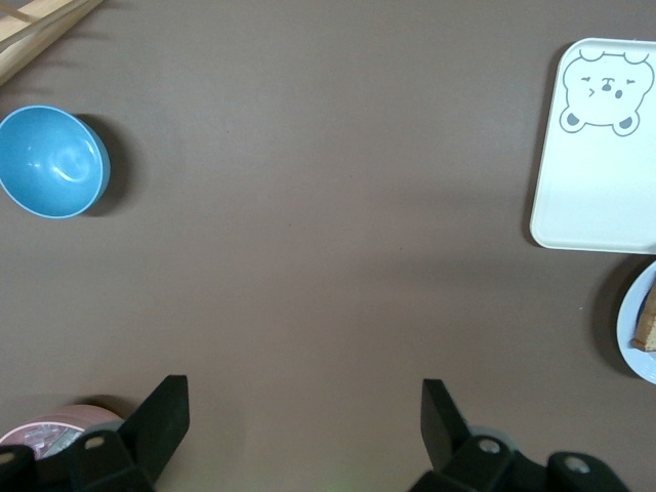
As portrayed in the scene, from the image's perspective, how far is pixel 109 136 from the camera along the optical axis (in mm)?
514

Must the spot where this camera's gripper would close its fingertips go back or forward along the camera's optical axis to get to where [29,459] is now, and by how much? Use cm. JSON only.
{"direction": "back", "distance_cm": 6.6}

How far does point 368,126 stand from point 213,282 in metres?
0.299

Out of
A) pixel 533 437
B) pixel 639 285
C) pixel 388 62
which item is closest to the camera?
pixel 388 62

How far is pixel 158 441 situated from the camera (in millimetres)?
124

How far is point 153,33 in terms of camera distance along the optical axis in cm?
48.6

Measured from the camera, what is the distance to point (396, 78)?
0.500m

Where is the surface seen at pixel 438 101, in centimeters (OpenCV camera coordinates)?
(13.7, -19.0, 50.6)

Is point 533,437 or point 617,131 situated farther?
point 533,437

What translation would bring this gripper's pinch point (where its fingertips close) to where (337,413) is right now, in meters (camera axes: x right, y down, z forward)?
(0.020, 0.187, 0.441)

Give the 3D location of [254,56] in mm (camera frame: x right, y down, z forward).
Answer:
(-96, -242, 493)

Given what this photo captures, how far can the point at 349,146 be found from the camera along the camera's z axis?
1.700 ft

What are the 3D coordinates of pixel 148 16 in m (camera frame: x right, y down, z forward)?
(-0.225, -0.286, 0.482)

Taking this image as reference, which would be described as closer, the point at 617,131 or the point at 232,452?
the point at 617,131

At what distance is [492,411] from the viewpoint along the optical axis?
60.5cm

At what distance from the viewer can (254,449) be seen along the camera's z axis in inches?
24.36

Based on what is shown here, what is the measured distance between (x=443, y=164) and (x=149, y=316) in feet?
1.518

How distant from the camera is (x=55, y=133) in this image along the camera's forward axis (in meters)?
0.493

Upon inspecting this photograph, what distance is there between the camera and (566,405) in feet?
1.980

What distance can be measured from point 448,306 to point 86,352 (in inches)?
21.03

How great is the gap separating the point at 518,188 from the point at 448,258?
0.132 m

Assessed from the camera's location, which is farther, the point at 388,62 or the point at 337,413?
the point at 337,413

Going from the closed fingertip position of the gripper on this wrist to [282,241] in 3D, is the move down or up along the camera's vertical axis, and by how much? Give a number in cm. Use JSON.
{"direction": "up", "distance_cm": 7.5}

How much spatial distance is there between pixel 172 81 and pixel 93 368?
0.429 metres

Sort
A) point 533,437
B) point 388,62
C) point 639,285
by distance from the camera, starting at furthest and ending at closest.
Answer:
point 533,437
point 639,285
point 388,62

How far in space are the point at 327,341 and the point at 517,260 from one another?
292 mm

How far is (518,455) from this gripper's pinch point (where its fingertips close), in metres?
0.084
